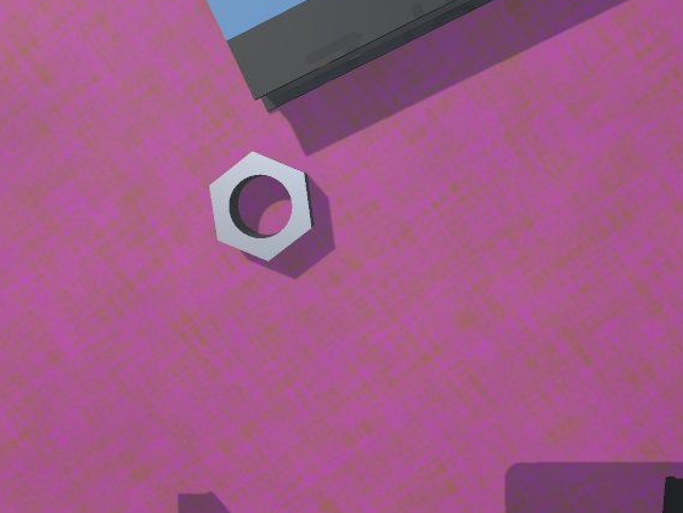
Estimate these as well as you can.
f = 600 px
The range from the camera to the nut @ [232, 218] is 12 cm.
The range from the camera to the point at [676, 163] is 13 cm.
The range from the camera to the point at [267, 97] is 12 cm.
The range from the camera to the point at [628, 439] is 14 cm.
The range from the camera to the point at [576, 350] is 13 cm.
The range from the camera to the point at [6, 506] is 14 cm.
